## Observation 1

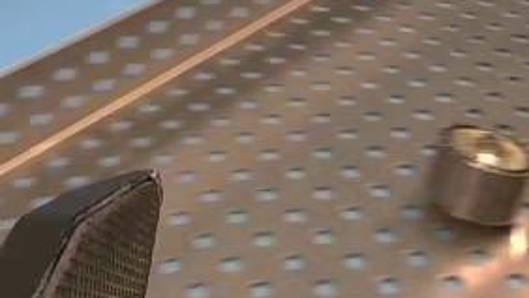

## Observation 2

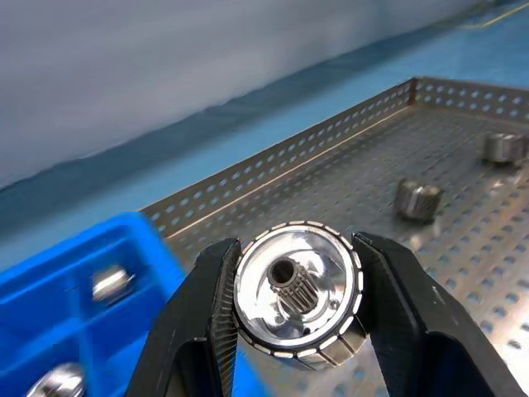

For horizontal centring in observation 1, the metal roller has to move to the left.
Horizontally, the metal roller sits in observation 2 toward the right.
